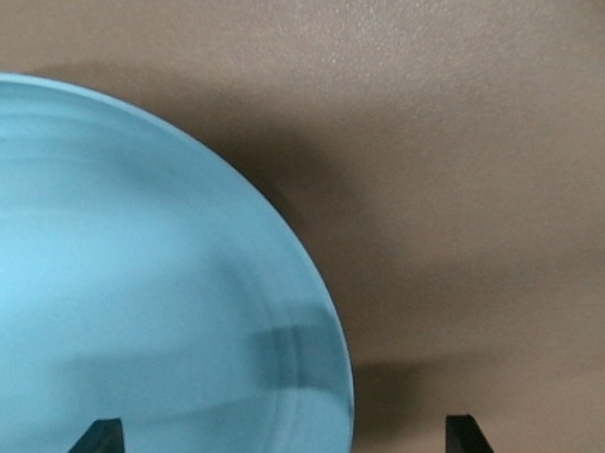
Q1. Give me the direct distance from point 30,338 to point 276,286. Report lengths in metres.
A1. 0.085 m

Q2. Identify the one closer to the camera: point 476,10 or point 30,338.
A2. point 476,10

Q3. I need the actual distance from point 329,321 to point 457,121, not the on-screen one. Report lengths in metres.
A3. 0.072 m

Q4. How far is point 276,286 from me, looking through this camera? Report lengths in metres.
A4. 0.169 m

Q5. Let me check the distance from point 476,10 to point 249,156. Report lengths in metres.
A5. 0.080 m

